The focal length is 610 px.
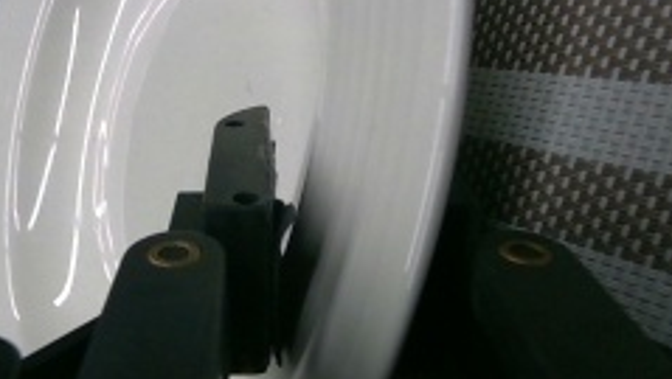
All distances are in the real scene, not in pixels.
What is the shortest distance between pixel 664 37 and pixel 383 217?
0.043 meters

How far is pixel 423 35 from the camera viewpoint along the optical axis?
0.067 m

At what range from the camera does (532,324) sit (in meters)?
0.065

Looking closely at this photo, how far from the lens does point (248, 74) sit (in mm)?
131

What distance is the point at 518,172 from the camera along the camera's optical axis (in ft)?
0.298

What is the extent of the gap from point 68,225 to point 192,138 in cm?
6.1

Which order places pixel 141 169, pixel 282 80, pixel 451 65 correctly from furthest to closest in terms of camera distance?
pixel 141 169 → pixel 282 80 → pixel 451 65

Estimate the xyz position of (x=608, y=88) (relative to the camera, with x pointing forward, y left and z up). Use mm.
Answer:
(83, -35, 13)

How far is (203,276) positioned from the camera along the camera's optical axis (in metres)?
0.071

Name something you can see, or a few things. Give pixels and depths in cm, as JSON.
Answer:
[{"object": "plate", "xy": [144, 60], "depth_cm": 17.4}]

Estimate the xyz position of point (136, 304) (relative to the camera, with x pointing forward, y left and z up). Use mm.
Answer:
(66, 22, -13)

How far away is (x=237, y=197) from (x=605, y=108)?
51mm

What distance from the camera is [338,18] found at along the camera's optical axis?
7.6 centimetres

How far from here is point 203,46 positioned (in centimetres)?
15.0

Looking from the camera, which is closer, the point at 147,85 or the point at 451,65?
the point at 451,65

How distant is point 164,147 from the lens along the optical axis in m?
0.162

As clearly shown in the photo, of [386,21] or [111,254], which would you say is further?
[111,254]

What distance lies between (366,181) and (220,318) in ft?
0.073
